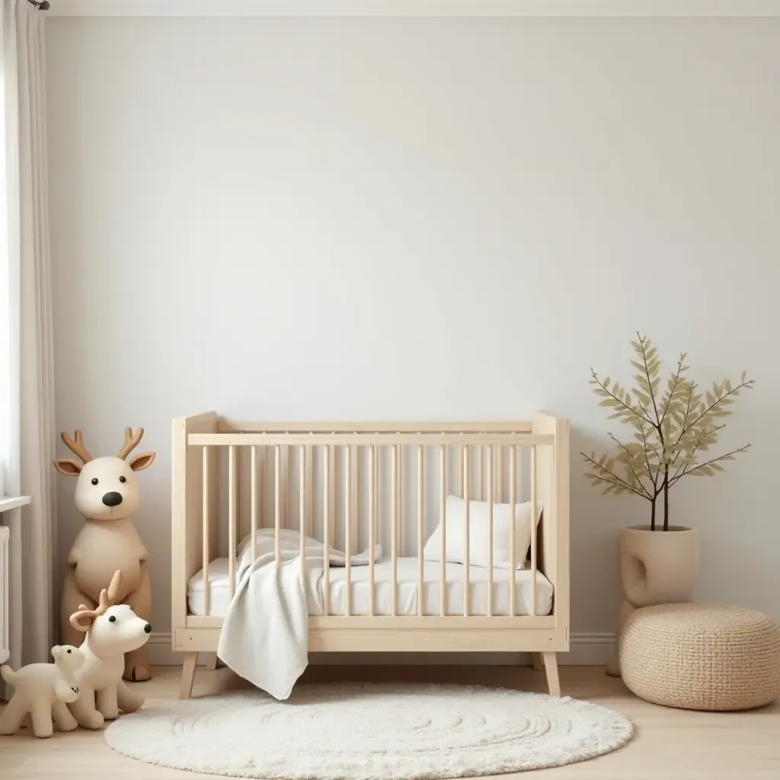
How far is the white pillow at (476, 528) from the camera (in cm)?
312.3
